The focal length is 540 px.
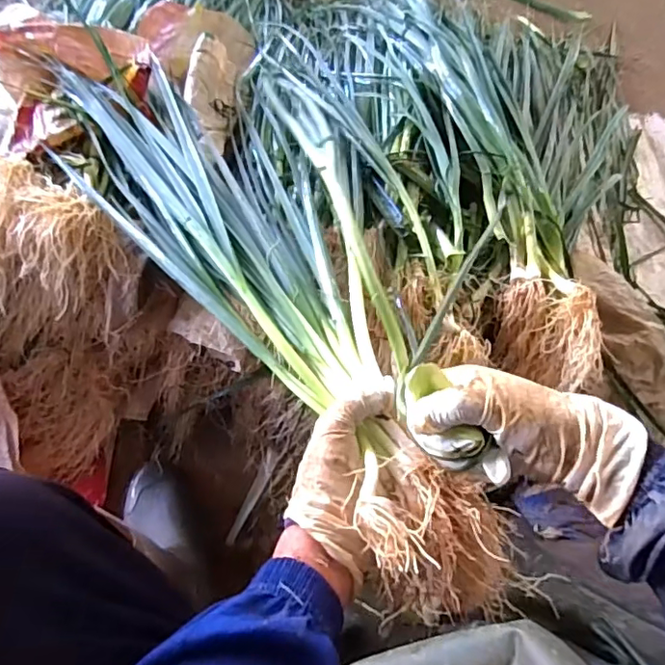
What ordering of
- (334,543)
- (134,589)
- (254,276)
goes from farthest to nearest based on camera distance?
(254,276), (334,543), (134,589)

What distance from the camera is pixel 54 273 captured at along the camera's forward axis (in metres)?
0.612

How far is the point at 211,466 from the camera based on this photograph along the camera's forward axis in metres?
0.722

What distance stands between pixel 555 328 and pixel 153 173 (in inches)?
18.68

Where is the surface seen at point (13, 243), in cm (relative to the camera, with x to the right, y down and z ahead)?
(-36.1, -10.1, 60.7)

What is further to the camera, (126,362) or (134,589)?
(126,362)

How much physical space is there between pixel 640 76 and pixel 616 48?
0.285 ft

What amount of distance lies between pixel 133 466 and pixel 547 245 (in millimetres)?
595

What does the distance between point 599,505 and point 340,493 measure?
0.165m

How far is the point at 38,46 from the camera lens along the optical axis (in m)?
0.723

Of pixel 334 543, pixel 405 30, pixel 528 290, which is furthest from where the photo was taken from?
pixel 405 30

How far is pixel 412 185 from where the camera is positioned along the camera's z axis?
0.652 m

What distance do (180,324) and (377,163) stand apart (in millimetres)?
306

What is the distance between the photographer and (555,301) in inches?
22.85

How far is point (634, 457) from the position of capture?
328 millimetres

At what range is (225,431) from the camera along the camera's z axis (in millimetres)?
735

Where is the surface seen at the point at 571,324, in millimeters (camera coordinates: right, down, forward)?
(250, -9, 572)

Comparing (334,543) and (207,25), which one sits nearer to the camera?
(334,543)

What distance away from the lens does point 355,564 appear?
1.199 feet

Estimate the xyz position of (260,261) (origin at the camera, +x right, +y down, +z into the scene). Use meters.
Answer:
(-0.070, -0.069, 0.523)

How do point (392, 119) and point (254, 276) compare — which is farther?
point (392, 119)

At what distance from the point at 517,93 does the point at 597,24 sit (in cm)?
55.8

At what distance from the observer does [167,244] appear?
0.586 meters
